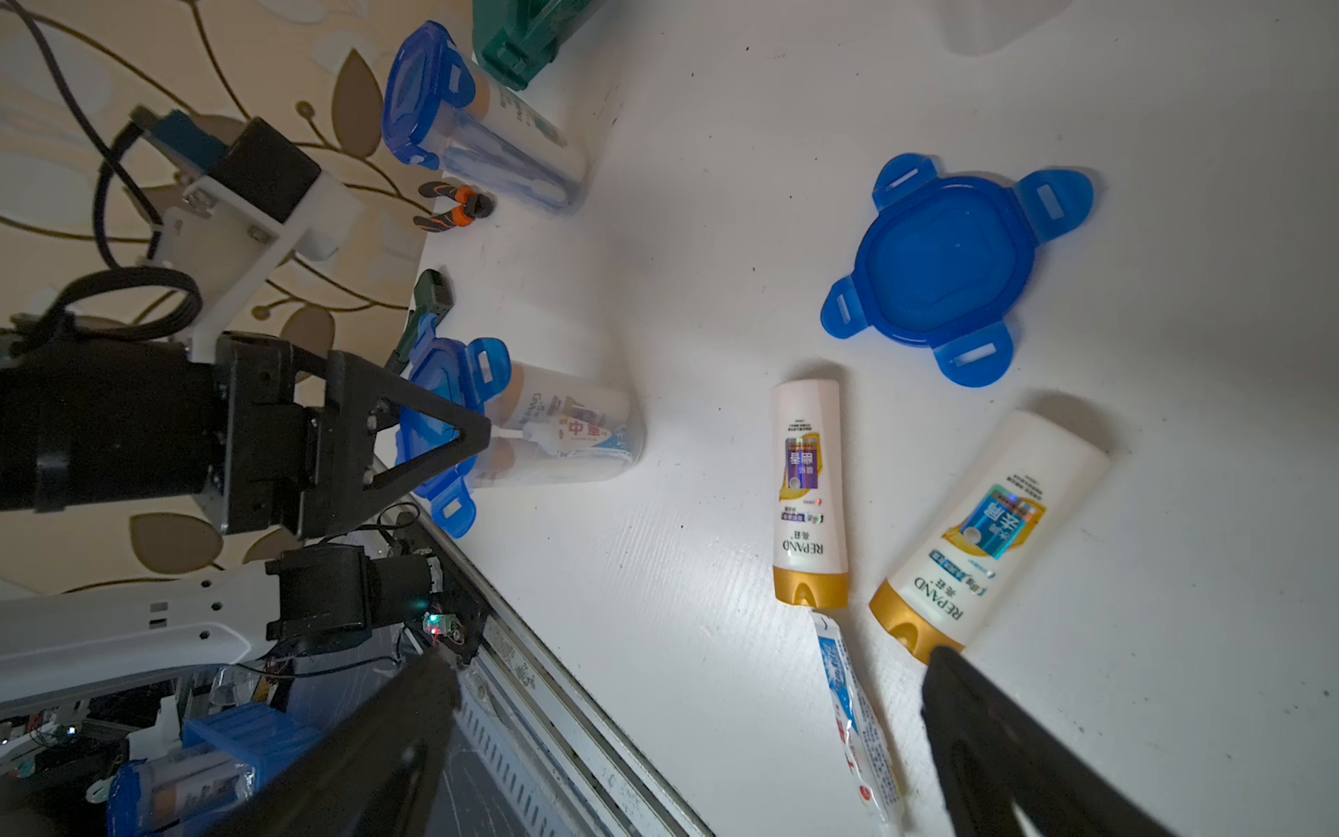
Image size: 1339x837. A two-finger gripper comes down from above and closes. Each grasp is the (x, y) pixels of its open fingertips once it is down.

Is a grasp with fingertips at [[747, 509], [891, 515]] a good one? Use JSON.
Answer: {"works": true}

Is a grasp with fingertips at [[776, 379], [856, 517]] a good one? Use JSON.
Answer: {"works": false, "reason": "slips"}

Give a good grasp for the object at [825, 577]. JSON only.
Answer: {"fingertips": [[769, 489], [865, 492]]}

